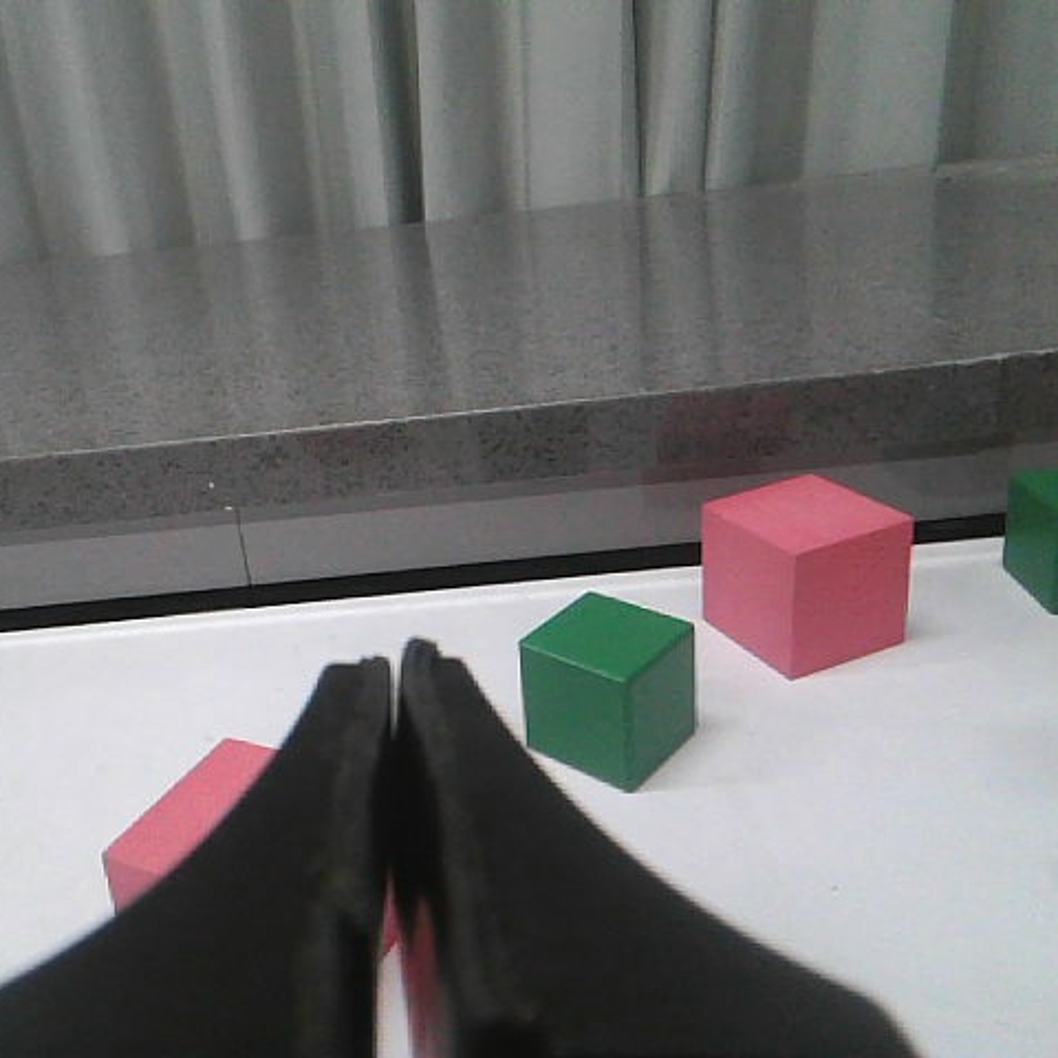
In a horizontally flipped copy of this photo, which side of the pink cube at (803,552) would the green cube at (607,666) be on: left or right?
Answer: right
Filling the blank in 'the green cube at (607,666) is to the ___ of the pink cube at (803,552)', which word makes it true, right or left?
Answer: left
